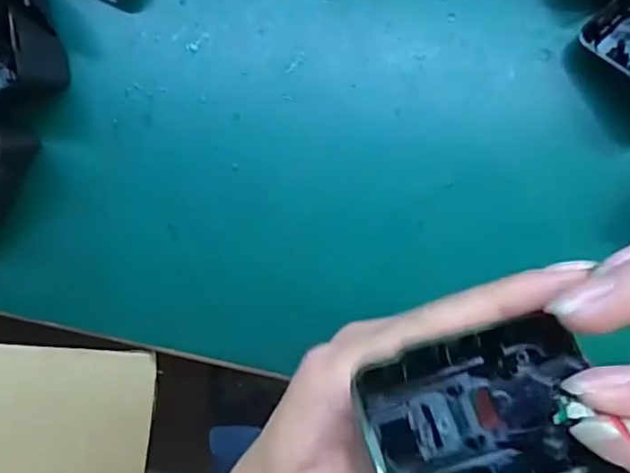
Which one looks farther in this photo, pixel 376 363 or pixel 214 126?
pixel 214 126

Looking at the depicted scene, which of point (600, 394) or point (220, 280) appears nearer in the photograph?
point (600, 394)

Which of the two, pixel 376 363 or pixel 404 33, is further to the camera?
pixel 404 33

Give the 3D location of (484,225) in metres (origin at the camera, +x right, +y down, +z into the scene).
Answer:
(0.081, -0.005, 0.299)

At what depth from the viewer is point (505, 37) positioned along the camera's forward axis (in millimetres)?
305

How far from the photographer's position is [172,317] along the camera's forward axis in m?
0.321

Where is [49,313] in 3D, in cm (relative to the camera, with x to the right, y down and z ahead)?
(-14.0, 4.0, 31.4)

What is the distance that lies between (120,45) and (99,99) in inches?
1.23

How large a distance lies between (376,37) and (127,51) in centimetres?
13.2

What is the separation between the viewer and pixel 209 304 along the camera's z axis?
0.320 metres

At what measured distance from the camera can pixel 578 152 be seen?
0.299 metres

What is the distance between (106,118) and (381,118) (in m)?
0.146

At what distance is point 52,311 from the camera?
1.031ft

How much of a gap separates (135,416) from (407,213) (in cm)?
17.1

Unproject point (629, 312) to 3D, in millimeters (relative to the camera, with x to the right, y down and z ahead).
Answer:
(77, 19, 155)

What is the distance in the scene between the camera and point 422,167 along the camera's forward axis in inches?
12.00

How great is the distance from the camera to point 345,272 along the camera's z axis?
1.022 ft

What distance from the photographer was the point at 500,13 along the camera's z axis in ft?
1.005

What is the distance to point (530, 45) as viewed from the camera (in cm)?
30.5

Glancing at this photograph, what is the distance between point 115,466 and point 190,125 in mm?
178

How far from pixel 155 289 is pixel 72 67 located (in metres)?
0.128
